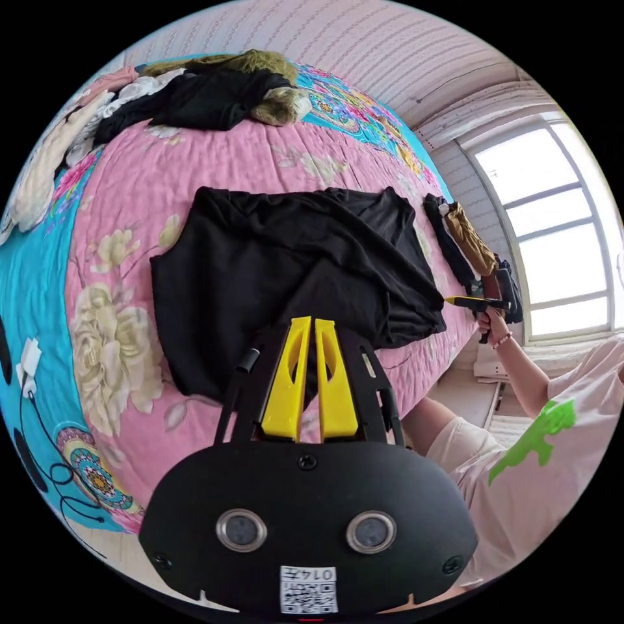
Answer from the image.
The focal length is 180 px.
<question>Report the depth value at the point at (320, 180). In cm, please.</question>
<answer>The camera is 38.4cm from the point at (320, 180).</answer>
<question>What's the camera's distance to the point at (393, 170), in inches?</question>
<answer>About 24.2in from the camera.</answer>
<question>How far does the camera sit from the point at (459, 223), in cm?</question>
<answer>Somewhere near 65.2cm.</answer>
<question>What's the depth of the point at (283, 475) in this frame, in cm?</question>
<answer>It's about 4.2cm away.</answer>
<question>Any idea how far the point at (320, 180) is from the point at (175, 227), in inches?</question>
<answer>Roughly 13.9in in a straight line.</answer>
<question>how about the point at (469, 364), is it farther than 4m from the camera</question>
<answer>No.</answer>
